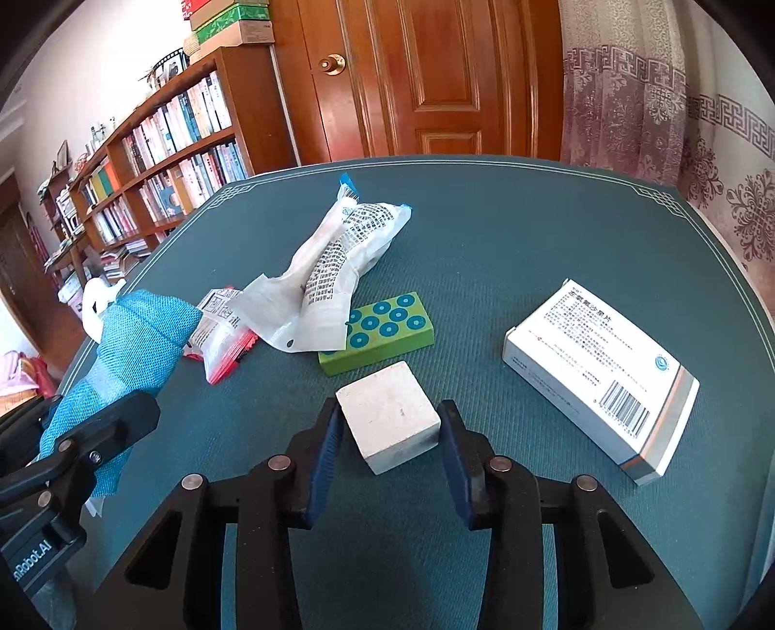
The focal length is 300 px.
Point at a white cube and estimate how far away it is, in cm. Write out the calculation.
Location: (388, 422)
Endpoints: (352, 435), (428, 398)
Apparent span = √((428 - 352)² + (435 - 398)²) = 85 px
Physical span ≈ 3.1 cm
Distance from the camera = focal length · physical span / apparent span = 300 · 3.1 / 85 = 10.9 cm
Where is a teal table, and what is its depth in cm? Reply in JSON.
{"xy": [533, 233], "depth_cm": 21.2}
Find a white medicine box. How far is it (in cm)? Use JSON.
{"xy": [601, 369], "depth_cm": 10.9}
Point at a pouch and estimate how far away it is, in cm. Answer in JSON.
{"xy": [141, 335], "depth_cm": 9.0}
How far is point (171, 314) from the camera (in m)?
0.101
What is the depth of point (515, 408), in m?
0.128
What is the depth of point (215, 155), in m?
0.746
